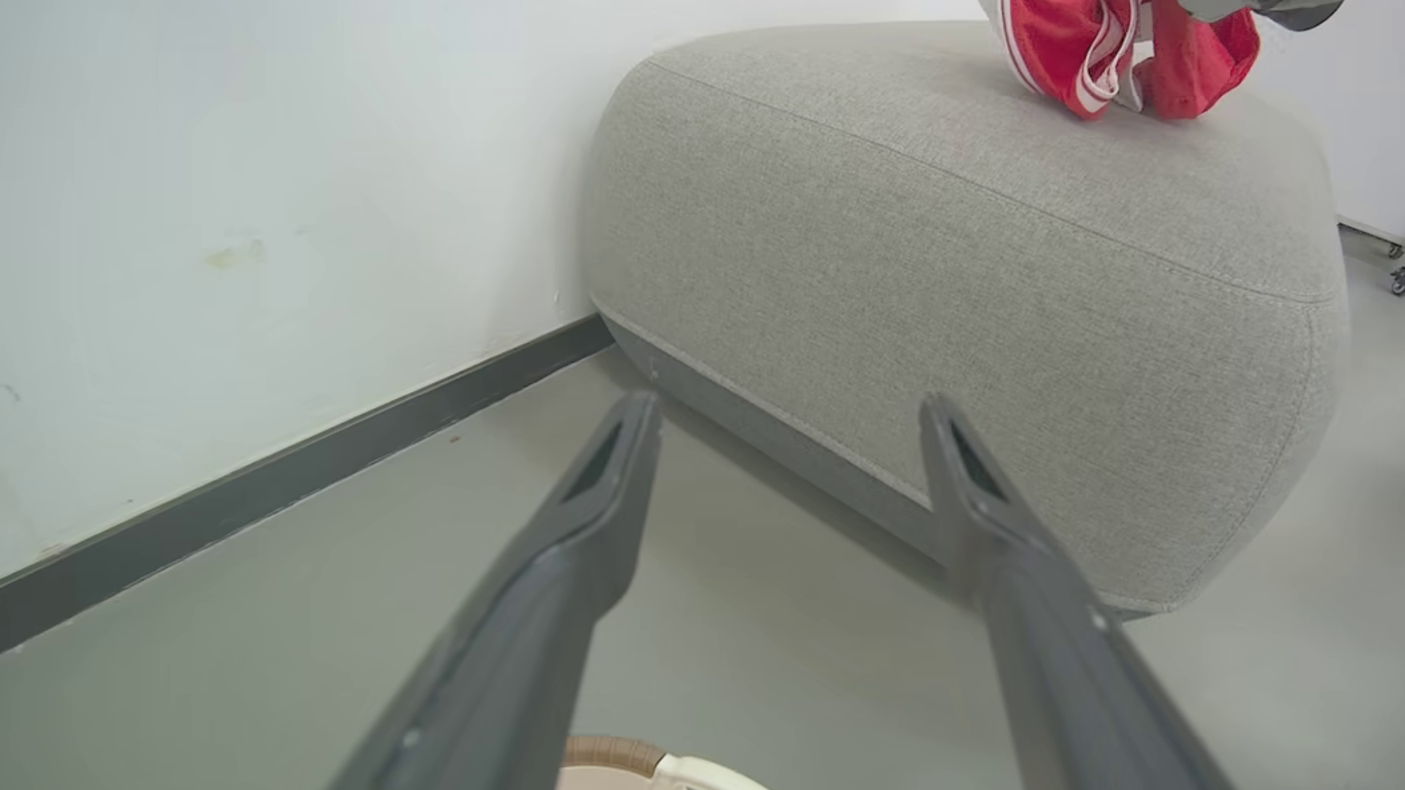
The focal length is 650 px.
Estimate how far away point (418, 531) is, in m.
0.49
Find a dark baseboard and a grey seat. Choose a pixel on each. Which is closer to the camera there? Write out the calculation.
Dark baseboard: at (262, 497), depth ≈ 46.7 cm
Grey seat: at (968, 256), depth ≈ 38.8 cm
Depths: 38.8 < 46.7
Closer: grey seat
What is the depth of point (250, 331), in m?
0.41
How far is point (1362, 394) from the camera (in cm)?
97.8
